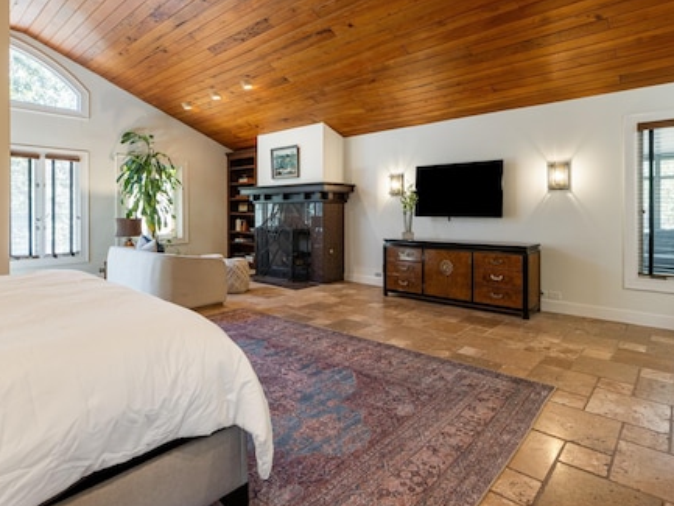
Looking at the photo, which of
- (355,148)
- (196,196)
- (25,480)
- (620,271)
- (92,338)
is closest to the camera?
(25,480)

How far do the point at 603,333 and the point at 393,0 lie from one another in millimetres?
3685

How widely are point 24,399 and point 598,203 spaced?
490cm

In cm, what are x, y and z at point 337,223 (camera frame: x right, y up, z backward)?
(2, 51, -678)

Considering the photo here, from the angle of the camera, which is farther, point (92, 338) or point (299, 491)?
point (299, 491)

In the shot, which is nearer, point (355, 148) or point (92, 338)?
point (92, 338)

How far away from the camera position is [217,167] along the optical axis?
28.0 ft

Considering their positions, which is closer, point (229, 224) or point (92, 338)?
point (92, 338)

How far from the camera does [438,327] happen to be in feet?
13.7

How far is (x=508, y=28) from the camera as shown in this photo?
11.6 ft

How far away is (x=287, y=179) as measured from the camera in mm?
7103

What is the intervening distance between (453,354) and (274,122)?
4.96 metres

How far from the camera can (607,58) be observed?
361 centimetres

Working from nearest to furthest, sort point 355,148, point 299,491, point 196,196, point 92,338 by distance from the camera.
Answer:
point 92,338
point 299,491
point 355,148
point 196,196

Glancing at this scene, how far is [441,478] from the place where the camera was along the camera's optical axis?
75.2 inches

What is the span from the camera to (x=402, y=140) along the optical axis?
597 centimetres

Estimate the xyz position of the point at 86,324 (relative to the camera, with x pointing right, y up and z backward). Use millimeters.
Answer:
(-915, -255, -1582)

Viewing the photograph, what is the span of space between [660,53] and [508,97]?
1473 millimetres

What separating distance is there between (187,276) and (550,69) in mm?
4455

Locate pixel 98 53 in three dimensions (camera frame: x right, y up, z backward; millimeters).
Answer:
(-3520, 2979, -6081)

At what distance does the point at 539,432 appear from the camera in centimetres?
227

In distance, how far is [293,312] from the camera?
16.0 feet

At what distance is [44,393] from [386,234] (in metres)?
5.39
